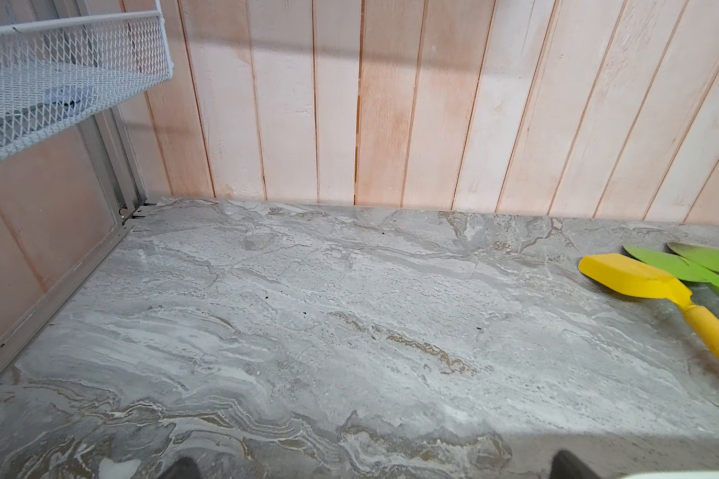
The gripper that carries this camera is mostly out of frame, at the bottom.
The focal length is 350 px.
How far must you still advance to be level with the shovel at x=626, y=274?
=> 8.7 inches
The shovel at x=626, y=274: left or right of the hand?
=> right
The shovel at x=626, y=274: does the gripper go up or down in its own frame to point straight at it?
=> down
